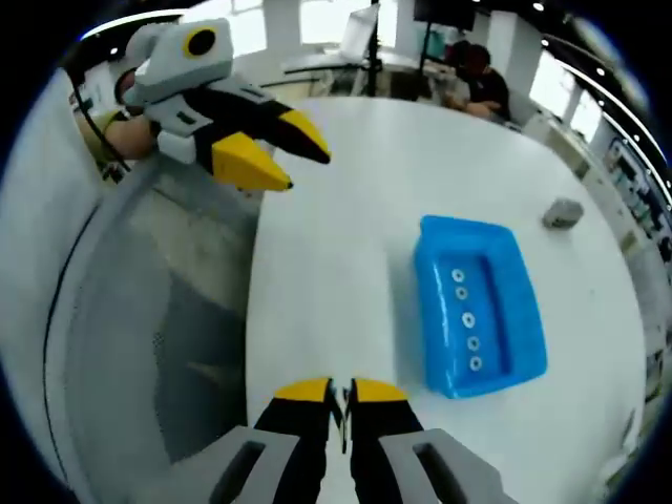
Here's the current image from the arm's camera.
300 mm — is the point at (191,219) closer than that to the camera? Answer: Yes
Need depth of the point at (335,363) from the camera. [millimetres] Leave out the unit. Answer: 186
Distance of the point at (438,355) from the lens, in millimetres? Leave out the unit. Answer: 157
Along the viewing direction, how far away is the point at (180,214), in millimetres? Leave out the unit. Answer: 171
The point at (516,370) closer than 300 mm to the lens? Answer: Yes
